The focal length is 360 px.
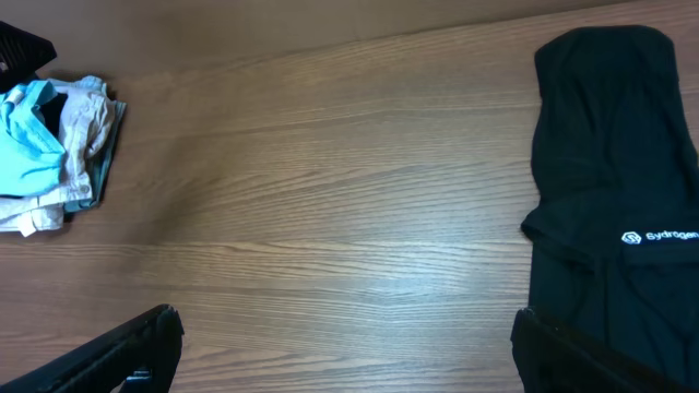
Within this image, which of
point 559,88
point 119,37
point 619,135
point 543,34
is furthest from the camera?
point 119,37

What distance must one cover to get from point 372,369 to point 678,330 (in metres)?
0.364

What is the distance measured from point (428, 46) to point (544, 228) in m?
0.361

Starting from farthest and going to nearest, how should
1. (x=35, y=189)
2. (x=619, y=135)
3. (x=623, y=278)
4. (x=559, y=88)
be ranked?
(x=35, y=189) > (x=559, y=88) > (x=619, y=135) > (x=623, y=278)

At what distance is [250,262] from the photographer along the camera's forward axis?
1.892 feet

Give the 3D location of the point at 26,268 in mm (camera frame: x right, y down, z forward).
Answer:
(-629, 144, 691)

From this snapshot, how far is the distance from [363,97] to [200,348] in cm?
49.0

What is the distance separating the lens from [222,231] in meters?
0.607

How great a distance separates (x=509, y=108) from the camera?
54.7 centimetres

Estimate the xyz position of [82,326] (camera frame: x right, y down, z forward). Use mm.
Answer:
(-465, 233, 619)

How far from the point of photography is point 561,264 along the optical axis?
45.1 centimetres

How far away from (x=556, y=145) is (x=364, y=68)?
339 mm

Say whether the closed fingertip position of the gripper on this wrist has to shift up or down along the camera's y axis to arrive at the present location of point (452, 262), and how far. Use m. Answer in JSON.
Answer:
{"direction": "down", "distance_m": 0.061}

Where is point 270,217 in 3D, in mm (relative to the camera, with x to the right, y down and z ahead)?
(-127, 38, 592)

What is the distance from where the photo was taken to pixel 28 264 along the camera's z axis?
2.272 ft

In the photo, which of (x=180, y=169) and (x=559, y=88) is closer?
(x=559, y=88)

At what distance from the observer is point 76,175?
0.642 m

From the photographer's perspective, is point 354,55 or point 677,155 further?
point 354,55

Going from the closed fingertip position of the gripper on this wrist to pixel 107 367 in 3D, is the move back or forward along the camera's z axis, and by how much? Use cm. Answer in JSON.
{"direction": "back", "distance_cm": 2.8}

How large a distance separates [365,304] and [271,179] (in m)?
0.263

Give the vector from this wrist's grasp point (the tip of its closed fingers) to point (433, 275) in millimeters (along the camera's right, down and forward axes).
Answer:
(123, 80, 406)

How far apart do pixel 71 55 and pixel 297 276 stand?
2.129ft

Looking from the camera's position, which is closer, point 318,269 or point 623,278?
point 623,278

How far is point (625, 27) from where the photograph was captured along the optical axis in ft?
1.684

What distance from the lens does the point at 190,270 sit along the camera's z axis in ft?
1.968

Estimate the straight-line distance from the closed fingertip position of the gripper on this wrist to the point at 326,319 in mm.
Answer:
450

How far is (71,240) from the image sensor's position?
684mm
